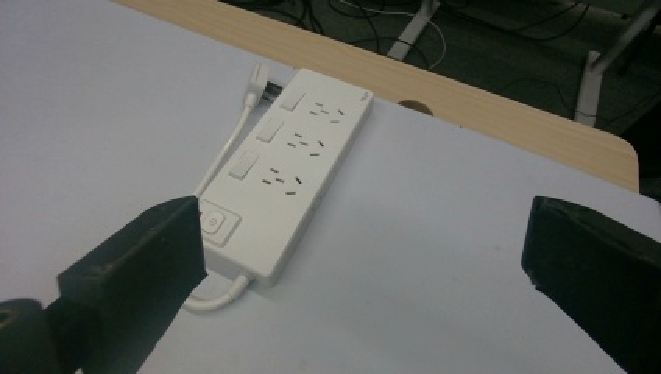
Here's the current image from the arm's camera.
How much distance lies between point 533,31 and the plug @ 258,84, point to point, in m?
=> 1.654 m
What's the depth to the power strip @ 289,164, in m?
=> 0.297 m
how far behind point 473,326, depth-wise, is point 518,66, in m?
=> 1.133 m
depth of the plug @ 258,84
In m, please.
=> 0.338 m
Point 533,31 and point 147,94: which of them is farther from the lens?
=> point 533,31
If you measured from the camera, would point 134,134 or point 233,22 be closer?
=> point 134,134
